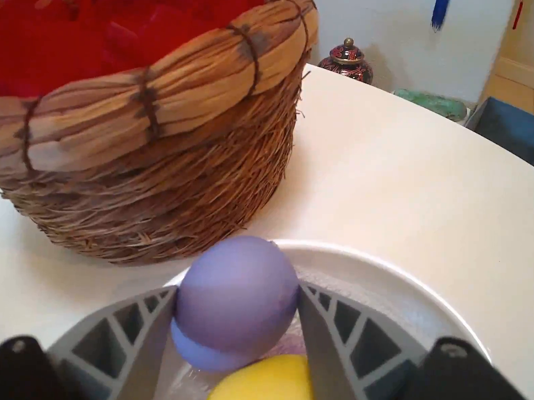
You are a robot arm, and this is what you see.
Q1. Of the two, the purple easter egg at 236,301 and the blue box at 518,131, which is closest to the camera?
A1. the purple easter egg

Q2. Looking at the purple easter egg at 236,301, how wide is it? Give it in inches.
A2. 1.6 in

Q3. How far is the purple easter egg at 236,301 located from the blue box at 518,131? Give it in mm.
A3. 1569 mm

